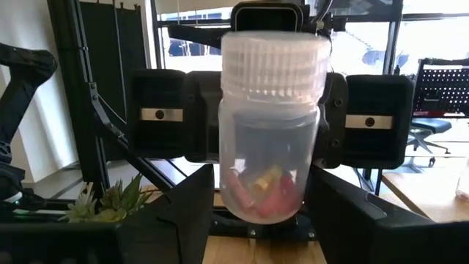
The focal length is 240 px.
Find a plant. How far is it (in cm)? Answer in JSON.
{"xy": [122, 202], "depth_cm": 42.2}
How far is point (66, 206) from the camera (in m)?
0.532
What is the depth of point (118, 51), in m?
2.610
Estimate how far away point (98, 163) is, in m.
0.444
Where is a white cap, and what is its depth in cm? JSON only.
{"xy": [275, 61], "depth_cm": 7.2}
